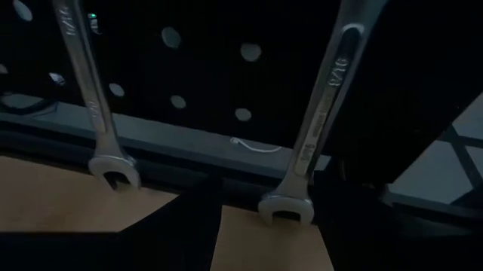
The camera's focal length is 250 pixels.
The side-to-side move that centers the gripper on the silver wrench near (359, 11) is 2.4 cm right.
